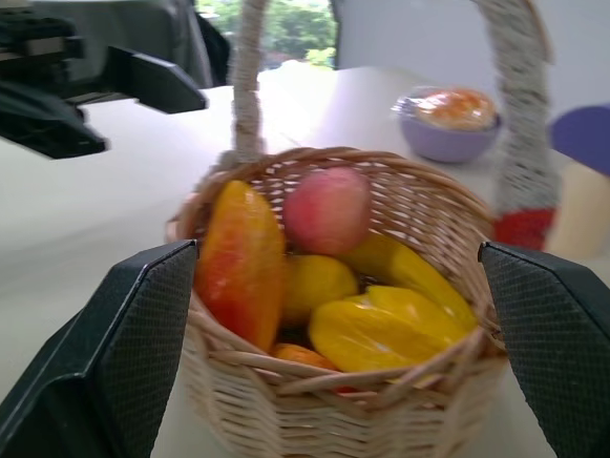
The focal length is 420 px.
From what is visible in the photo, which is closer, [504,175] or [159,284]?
[159,284]

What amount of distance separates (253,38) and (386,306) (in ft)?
0.523

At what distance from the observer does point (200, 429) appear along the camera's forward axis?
22.3 cm

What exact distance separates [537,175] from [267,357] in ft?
0.356

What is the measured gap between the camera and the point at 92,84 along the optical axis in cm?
23.2

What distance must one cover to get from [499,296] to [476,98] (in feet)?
1.540

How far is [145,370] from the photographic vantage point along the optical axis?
0.070 meters

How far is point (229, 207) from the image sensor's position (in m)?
0.233

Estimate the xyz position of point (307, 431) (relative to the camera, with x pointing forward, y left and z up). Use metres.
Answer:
(0.160, -0.001, -0.079)

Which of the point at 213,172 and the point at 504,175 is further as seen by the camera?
the point at 213,172

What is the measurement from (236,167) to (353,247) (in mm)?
92

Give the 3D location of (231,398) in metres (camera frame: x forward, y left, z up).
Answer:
(0.172, 0.031, -0.071)

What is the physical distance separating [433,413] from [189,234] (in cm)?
15.1

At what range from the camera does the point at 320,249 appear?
0.270 m

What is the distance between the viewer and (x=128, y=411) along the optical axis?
0.064m

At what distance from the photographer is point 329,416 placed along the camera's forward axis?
0.151 m

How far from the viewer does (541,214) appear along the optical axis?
0.449ft

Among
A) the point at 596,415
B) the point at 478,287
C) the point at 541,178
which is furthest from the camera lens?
the point at 478,287

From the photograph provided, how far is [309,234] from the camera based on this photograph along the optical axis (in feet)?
0.875

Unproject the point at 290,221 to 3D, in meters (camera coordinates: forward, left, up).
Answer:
(0.272, 0.010, 0.005)

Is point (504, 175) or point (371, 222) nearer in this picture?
point (504, 175)

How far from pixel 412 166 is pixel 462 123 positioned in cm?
25.3

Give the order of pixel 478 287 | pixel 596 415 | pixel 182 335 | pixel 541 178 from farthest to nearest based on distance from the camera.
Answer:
pixel 478 287
pixel 541 178
pixel 182 335
pixel 596 415
